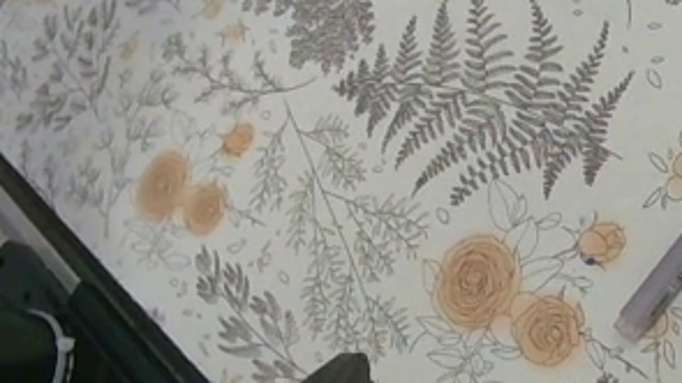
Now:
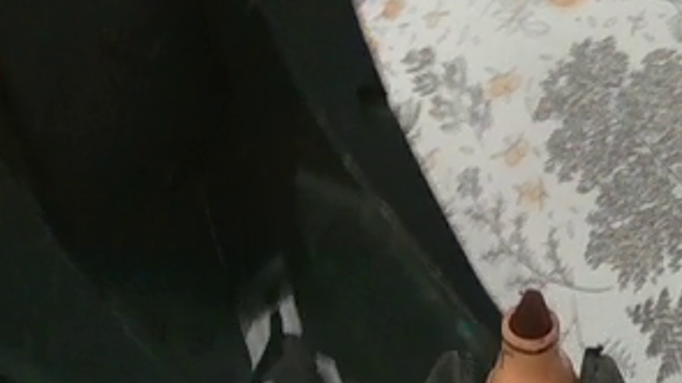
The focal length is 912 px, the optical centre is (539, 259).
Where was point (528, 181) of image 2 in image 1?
[228, 24]
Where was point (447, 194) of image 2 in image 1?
[153, 65]
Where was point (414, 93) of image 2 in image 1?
out of view
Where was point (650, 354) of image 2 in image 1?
[359, 113]
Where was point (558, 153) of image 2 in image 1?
out of view
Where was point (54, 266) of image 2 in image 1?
out of view
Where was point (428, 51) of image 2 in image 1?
out of view
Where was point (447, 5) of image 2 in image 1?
out of view
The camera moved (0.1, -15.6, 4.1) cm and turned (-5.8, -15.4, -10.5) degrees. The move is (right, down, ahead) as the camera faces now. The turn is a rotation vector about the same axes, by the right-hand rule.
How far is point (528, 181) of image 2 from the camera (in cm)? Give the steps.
Same point in image 1: (228, 24)
Lens distortion: small
With the camera's turn undone = (228, 24) rotated by (5.8, 15.4, 10.5) degrees = (532, -94)
Shift in y = -94 - 181 = -275 px
Pixels from centre = -94 - 259 = -353 px
Depth = (focal length * move down - pixels from centre * move ahead) / shift = (912 * (-15.6) - (-353) * 4.1) / (-275) = (-14227.2 - (-1447.3)) / (-275) = -12779.9 / (-275) = 46.5 cm
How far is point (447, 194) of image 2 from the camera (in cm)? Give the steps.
Same point in image 1: (153, 65)
Lens distortion: small
With the camera's turn undone = (153, 65) rotated by (5.8, 15.4, 10.5) degrees = (458, -61)
Shift in y = -61 - 194 = -255 px
Pixels from centre = -61 - 259 = -320 px
Depth = (focal length * move down - pixels from centre * move ahead) / shift = (912 * (-15.6) - (-320) * 4.1) / (-255) = (-14227.2 - (-1312)) / (-255) = -12915.2 / (-255) = 50.6 cm
